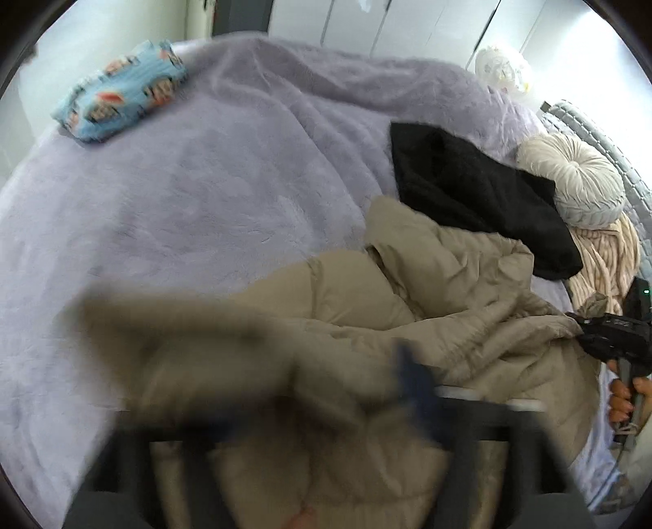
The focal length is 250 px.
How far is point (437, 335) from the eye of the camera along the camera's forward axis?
0.186 m

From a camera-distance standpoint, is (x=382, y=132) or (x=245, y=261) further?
(x=382, y=132)

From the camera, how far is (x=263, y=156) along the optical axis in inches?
11.65

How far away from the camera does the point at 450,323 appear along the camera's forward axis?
0.638ft

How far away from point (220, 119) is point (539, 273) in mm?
623

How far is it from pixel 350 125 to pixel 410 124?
0.138 meters

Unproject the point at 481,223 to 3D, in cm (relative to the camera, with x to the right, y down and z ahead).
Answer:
(22.4, -8.1, 31.5)

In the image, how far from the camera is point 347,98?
1.506 feet

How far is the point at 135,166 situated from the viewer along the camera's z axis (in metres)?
0.240

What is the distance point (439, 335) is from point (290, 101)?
44.6 centimetres

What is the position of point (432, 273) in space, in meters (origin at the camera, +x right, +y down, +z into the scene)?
(0.092, -0.004, 0.209)

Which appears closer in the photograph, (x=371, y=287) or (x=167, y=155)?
(x=371, y=287)

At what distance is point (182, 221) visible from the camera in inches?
8.71

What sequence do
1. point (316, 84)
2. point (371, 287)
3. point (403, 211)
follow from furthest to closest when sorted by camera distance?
point (316, 84), point (403, 211), point (371, 287)

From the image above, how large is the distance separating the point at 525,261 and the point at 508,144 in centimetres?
53.4

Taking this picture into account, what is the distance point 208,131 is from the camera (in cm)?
30.2

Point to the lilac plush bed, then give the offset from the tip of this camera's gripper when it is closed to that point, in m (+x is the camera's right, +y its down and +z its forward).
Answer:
(204,183), offset (-0.143, -0.144, 0.121)

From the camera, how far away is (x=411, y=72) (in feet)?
1.566
